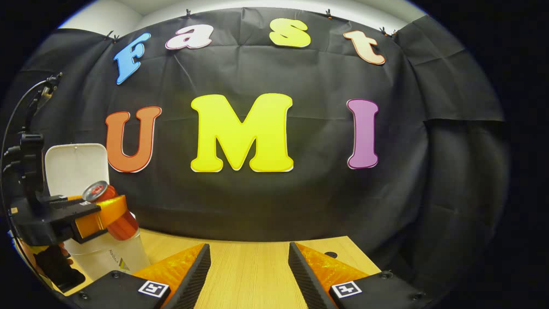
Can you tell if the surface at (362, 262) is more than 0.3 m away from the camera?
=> Yes
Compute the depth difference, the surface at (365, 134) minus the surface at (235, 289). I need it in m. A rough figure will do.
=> 0.27 m
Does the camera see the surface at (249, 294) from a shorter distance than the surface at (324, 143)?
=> Yes
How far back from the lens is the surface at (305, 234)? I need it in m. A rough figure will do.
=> 0.64 m
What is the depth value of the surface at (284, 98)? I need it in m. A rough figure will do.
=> 0.59 m
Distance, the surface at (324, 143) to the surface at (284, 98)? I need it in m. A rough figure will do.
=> 0.23 m
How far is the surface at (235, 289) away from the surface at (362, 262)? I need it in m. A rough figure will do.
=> 0.45 m
